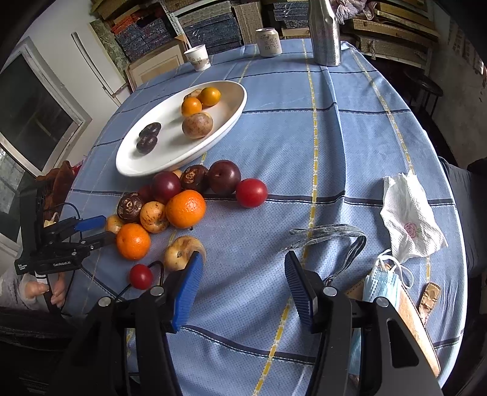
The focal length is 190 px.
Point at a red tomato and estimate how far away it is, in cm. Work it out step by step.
Position in the image: (251, 193)
Endpoints: (235, 192), (267, 192)
Size in pixels = 267 - 235 = 32 px
Actual size ~ 3.3 cm
Depth = focal length * actual size / size in pixels = 190 * 3.3 / 32 = 19.6 cm
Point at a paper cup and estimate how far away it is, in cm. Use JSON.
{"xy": [197, 55], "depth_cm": 41.9}
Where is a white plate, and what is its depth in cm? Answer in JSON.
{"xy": [175, 150], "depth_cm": 26.9}
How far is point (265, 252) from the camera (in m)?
0.18
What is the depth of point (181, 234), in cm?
21.5
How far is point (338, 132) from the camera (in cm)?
21.1
